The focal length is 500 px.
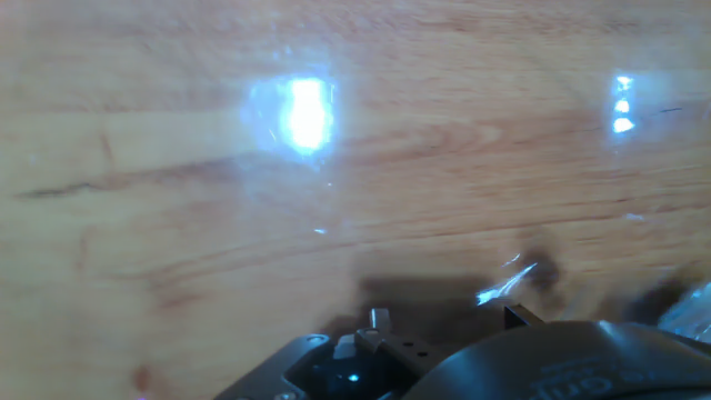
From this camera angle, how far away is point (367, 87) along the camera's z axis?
0.360 m

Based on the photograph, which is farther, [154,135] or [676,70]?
[676,70]

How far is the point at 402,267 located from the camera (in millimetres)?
366

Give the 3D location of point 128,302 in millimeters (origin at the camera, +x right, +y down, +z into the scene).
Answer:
(-164, 71, 353)

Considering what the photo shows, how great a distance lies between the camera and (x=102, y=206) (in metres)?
0.350

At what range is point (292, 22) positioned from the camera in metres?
0.355

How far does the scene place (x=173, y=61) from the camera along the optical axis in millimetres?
350

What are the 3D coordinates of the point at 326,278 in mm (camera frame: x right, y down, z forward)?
(-26, 55, 362)

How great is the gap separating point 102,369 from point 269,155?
0.190 meters

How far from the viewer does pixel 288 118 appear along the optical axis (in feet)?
1.171

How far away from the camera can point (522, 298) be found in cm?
37.2

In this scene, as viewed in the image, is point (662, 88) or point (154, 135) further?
point (662, 88)

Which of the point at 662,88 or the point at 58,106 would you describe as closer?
the point at 58,106

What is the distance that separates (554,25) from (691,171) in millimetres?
151

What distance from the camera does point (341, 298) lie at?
14.29 inches

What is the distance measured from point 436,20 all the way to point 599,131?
5.72 inches

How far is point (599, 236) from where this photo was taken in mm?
375

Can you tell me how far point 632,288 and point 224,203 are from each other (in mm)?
307

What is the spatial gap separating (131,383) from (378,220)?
0.208 m

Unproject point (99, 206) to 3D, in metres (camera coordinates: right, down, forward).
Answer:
(-0.183, 0.003, 0.350)

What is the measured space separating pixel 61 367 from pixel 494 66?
374mm
